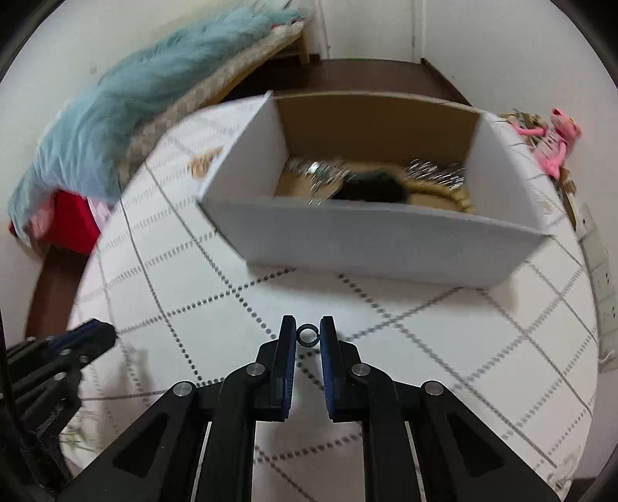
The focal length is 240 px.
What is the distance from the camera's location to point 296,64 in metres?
1.57

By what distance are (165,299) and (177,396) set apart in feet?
0.42

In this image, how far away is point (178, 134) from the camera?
29.9 cm

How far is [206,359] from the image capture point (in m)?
0.14

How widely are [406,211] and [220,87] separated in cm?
73.7

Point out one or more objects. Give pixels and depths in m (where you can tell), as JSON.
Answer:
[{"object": "pink plush toy", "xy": [556, 142]}, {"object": "open cardboard box", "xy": [370, 239], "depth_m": 0.108}]

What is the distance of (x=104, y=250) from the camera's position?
206 mm

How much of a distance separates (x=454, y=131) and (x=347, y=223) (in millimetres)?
141

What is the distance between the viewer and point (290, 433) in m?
0.11

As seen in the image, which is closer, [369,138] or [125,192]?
[369,138]

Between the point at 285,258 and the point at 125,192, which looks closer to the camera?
the point at 285,258

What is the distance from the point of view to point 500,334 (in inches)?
4.49

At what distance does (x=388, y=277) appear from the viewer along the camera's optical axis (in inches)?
5.56

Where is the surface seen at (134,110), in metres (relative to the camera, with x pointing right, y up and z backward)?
(-0.338, 0.297, -0.300)

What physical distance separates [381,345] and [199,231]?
0.545ft

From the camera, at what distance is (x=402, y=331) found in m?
0.13

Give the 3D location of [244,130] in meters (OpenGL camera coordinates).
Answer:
(-0.039, 0.083, -0.130)

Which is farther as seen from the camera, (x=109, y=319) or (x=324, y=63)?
(x=324, y=63)
